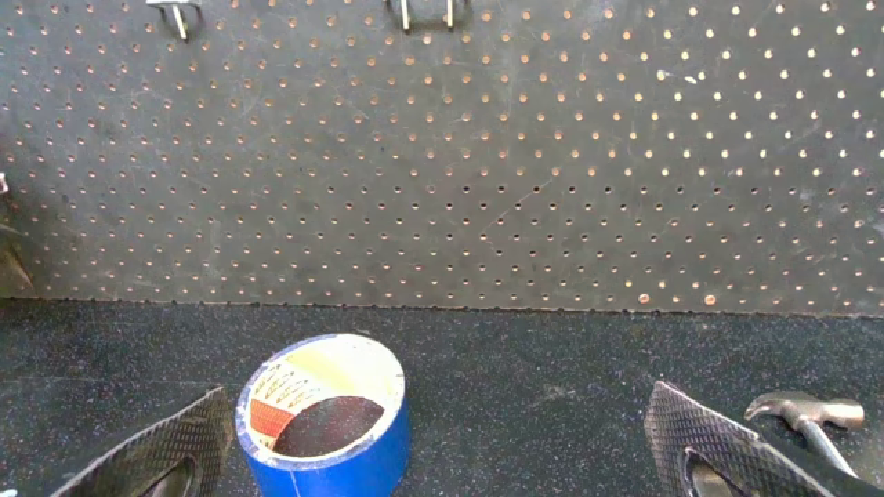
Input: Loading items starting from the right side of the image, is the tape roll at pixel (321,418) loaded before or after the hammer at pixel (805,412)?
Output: after
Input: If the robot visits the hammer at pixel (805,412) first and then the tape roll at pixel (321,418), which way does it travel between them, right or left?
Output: left
